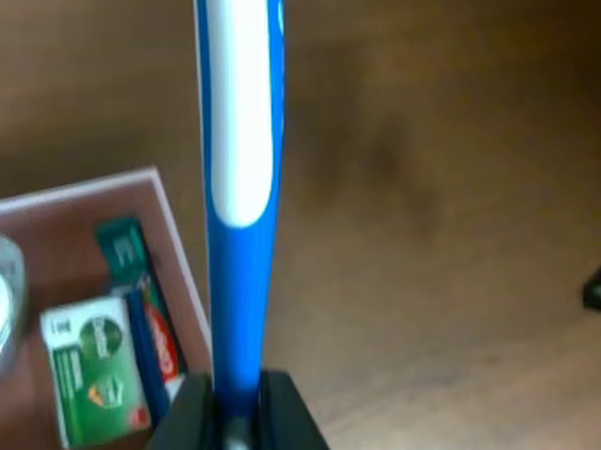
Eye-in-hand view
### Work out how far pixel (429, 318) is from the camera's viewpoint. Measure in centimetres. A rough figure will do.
Roughly 50 cm.

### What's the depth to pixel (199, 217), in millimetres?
Maybe 448 mm.

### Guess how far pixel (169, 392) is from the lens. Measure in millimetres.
Somewhere near 387 mm.

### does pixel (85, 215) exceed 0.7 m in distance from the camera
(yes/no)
no

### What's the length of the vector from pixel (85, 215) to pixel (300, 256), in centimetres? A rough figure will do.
Approximately 17 cm.

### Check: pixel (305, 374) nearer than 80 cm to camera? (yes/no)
yes

